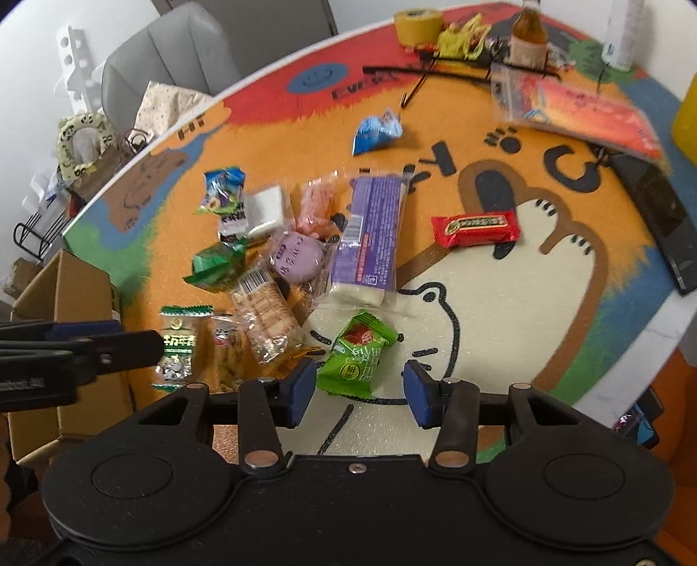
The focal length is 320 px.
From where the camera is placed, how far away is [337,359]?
8.29 inches

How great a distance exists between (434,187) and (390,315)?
0.128 m

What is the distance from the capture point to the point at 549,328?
8.41 inches

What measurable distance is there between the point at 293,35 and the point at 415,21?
168.2 cm

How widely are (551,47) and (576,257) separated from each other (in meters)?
0.431

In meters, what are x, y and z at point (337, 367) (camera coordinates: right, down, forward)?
(-0.013, 0.051, 0.205)

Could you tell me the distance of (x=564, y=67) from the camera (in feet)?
1.091

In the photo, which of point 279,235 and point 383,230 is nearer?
point 383,230

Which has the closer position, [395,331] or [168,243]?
[395,331]

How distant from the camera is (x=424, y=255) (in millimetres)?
260

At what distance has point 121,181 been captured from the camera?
1.460ft

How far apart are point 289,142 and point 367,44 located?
0.271 m

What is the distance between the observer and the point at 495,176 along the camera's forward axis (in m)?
0.276

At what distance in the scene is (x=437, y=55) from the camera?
0.357 meters

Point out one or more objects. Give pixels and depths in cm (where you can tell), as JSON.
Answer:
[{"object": "purple bar", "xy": [370, 235], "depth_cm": 24.1}, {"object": "red-orange flat pack", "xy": [584, 113], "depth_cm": 26.2}, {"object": "bright green packet", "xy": [357, 357], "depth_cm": 20.8}, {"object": "grey chair", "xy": [170, 57], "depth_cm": 71.6}, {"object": "cracker pack", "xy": [266, 318], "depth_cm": 24.0}, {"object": "black remote", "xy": [658, 218]}]

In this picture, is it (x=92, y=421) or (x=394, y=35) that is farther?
(x=394, y=35)

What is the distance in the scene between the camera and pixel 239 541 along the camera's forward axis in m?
0.035

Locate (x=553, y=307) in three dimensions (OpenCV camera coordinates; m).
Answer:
(0.151, 0.014, 0.219)
